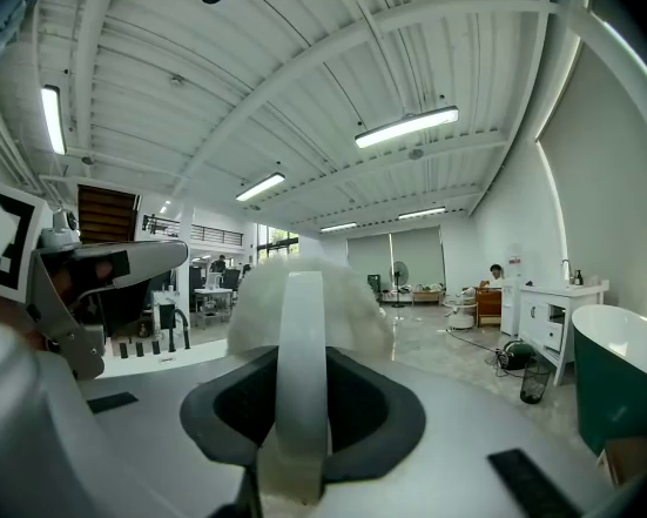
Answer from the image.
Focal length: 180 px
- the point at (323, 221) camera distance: 5.24 meters
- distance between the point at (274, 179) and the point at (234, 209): 2.03 meters
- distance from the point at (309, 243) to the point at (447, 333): 4.33 meters
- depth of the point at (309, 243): 5.63 meters
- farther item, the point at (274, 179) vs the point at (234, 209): the point at (234, 209)
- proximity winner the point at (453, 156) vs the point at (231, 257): the point at (453, 156)
